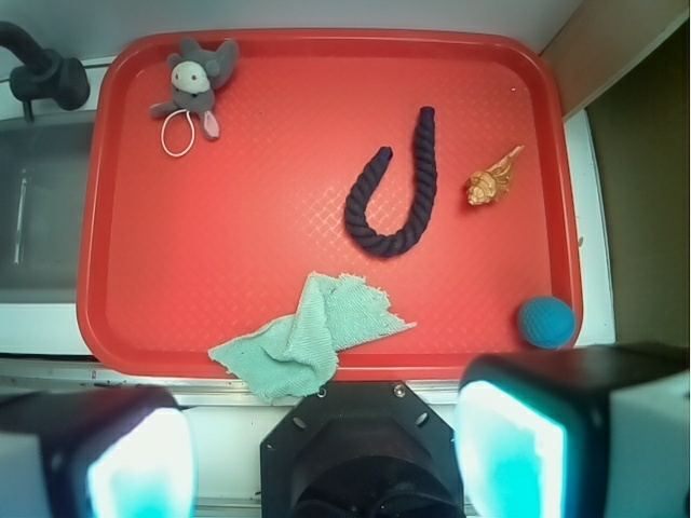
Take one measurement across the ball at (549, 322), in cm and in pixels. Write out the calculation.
True span ≈ 4.3 cm
Edge pixels: (518, 322), (576, 322)
Span in pixels = 576 - 518 = 58 px
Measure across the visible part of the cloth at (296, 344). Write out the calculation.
True span ≈ 13.1 cm
Edge pixels: (243, 380), (378, 289)
Span in pixels = √((378 - 243)² + (380 - 289)²) = 163 px
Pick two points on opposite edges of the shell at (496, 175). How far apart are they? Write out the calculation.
True span ≈ 2.4 cm
Edge pixels: (490, 166), (506, 191)
Span in pixels = √((506 - 490)² + (191 - 166)²) = 30 px
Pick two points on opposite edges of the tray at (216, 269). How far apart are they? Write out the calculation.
True span ≈ 41.9 cm
Edge pixels: (85, 205), (571, 205)
Span in pixels = 571 - 85 = 486 px
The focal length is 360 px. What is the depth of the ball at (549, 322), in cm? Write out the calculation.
Distance = focal length · true span / span in pixels = 360 · 4.3 / 58 = 26.7 cm
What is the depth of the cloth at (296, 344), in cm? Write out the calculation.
Distance = focal length · true span / span in pixels = 360 · 13.1 / 163 = 28.9 cm
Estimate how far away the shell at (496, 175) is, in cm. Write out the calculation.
Distance = focal length · true span / span in pixels = 360 · 2.4 / 30 = 28.8 cm
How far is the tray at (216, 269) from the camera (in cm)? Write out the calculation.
Distance = focal length · true span / span in pixels = 360 · 41.9 / 486 = 31.0 cm
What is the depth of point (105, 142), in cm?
30.5
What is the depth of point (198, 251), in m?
0.305
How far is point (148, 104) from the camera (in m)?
0.320
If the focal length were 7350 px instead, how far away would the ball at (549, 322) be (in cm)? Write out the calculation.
Distance = focal length · true span / span in pixels = 7350 · 4.3 / 58 = 544.9 cm
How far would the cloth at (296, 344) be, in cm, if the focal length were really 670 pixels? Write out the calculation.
Distance = focal length · true span / span in pixels = 670 · 13.1 / 163 = 53.8 cm
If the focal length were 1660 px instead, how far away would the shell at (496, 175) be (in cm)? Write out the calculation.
Distance = focal length · true span / span in pixels = 1660 · 2.4 / 30 = 132.8 cm
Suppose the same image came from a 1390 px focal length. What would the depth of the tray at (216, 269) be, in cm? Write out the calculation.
Distance = focal length · true span / span in pixels = 1390 · 41.9 / 486 = 119.8 cm
